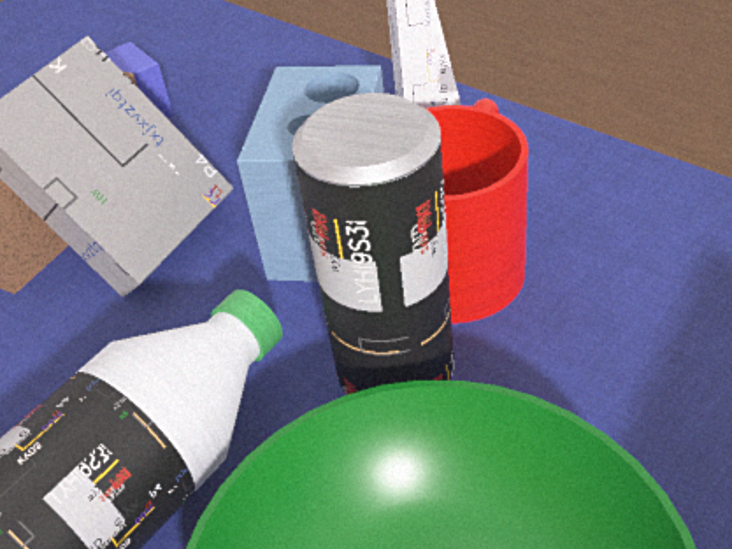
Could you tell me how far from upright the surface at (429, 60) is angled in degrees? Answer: 0
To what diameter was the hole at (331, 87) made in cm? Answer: 2.8
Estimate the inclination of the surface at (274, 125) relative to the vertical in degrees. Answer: 90
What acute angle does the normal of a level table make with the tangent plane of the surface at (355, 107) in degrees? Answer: 90
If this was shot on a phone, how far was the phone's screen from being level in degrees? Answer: 46
